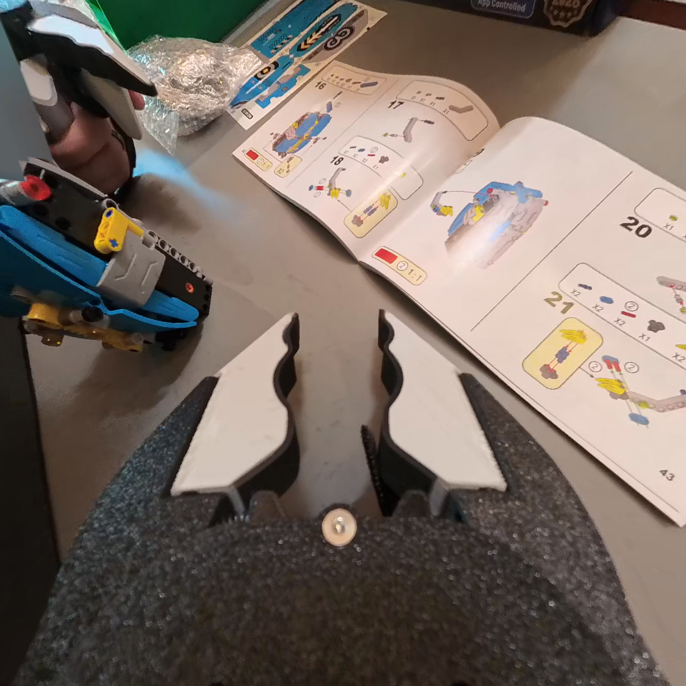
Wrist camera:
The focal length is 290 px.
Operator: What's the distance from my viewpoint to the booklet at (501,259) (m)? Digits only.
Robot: 0.151
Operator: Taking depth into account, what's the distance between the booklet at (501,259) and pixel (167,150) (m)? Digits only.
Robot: 0.308
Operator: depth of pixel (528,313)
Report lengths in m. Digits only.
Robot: 0.144
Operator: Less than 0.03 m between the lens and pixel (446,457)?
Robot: no
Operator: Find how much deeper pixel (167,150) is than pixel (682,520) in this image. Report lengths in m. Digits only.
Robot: 0.164
